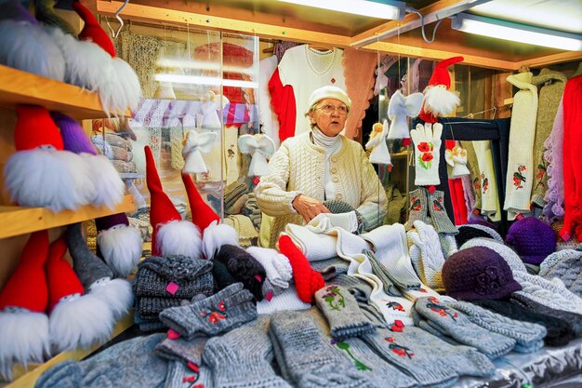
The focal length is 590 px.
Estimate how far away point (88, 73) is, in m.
1.36
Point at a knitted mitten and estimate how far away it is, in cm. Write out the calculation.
Location: (463, 328)
Edges: (416, 302), (508, 352)
Size in the image = √((508 - 416)² + (352 - 302)²) = 105 px
Real size ≈ 23.6 cm
Depth = focal length × real size / size in the image = 590 × 23.6 / 105 = 132.6 cm
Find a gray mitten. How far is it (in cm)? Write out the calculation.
Location: (212, 313)
Edges: (165, 324), (253, 302)
Size in the image = √((253 - 165)² + (324 - 302)²) = 91 px
Real size ≈ 20.5 cm
Depth = focal length × real size / size in the image = 590 × 20.5 / 91 = 132.9 cm
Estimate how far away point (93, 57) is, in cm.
137.9
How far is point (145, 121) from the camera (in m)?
2.02
